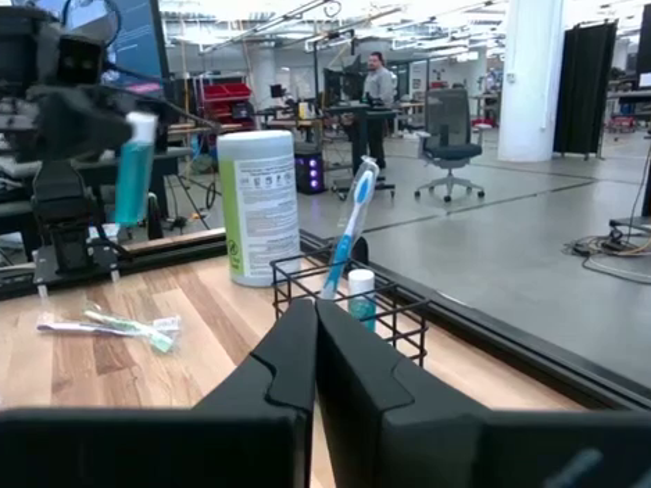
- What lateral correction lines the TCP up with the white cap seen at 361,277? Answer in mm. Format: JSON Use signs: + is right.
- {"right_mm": 69}
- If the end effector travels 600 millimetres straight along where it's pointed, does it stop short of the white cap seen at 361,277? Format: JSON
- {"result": false}
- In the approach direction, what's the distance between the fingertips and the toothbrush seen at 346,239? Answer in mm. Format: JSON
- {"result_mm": 315}
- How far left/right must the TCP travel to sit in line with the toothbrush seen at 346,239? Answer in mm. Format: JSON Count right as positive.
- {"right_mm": 62}
